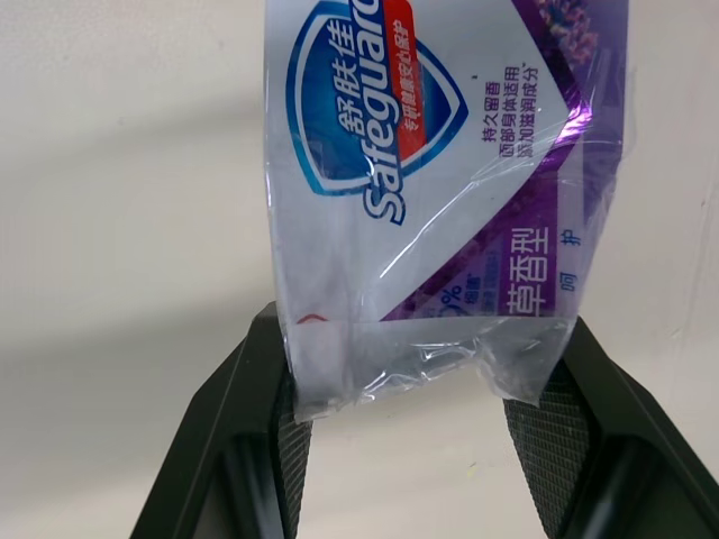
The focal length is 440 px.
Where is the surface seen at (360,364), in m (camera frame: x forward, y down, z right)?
(0.068, 0.014, 0.000)

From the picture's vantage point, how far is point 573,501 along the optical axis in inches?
2.61

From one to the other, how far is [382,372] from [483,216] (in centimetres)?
2.8

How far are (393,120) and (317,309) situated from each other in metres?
0.030

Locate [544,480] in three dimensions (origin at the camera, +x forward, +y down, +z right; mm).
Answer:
(73, 35, 31)

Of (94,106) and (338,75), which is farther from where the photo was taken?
(94,106)

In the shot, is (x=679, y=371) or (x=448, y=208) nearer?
(x=448, y=208)

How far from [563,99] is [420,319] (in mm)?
38

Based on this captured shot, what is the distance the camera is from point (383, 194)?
6.4cm

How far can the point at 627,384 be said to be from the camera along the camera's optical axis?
65 mm

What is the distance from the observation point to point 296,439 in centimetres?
6.8

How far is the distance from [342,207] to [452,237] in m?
0.017

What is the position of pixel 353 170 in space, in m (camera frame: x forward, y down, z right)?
(0.064, -0.015, -0.001)

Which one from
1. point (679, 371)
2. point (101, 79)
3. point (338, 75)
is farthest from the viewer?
point (679, 371)

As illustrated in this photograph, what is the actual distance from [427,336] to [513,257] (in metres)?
0.017

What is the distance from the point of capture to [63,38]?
112 millimetres

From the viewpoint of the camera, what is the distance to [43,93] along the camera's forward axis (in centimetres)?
11.7

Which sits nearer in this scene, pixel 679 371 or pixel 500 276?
pixel 500 276

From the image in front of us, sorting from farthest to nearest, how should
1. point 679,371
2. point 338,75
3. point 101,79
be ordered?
point 679,371 > point 101,79 > point 338,75

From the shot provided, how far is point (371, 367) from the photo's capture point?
0.222 feet

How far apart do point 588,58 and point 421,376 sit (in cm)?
5.3

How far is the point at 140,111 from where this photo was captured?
4.69 inches

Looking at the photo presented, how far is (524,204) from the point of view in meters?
0.065
